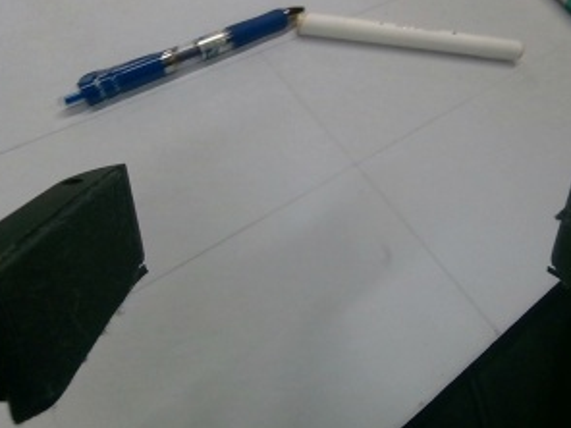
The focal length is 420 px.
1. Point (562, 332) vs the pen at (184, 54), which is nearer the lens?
Point (562, 332)
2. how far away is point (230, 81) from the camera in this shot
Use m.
About 0.238 meters
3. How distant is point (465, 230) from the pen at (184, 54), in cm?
About 17.7 centimeters
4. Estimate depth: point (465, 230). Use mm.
About 206 millimeters
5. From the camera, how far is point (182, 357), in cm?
About 17.0 centimeters
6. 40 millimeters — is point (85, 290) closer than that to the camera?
No
